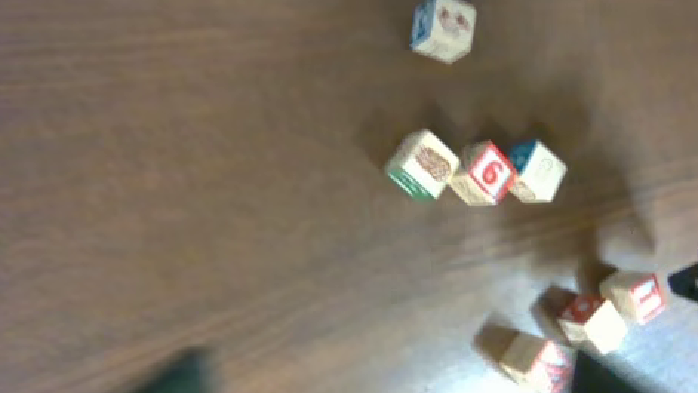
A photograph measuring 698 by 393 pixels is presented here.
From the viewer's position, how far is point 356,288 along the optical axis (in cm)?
30.4

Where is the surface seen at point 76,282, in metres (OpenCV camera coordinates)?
(-0.139, 0.044, 0.257)

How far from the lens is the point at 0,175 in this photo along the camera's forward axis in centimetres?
25.0

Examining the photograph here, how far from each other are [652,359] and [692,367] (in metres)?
0.052

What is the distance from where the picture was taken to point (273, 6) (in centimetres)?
29.8

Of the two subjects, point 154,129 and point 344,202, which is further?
point 344,202

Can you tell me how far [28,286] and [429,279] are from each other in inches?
8.81

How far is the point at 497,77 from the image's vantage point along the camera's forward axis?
0.348 metres

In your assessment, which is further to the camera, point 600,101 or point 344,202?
point 600,101

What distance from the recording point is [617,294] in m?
0.355

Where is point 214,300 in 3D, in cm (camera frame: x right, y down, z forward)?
(-7.5, 5.8, 27.7)

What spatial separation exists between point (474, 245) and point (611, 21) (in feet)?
0.765

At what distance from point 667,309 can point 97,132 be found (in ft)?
1.467

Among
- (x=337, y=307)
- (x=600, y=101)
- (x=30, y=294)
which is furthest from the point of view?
(x=600, y=101)

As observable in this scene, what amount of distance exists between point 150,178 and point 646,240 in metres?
0.382

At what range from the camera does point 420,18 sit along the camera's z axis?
31.7 cm

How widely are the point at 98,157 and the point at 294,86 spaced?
11.4 centimetres

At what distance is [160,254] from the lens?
0.885 feet

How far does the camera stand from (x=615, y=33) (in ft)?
1.278

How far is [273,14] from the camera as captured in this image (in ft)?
0.976

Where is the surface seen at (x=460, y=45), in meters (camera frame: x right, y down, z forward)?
(0.071, -0.097, 0.303)

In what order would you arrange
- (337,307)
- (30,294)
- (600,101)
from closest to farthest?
(30,294) → (337,307) → (600,101)

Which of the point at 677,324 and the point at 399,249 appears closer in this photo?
the point at 399,249
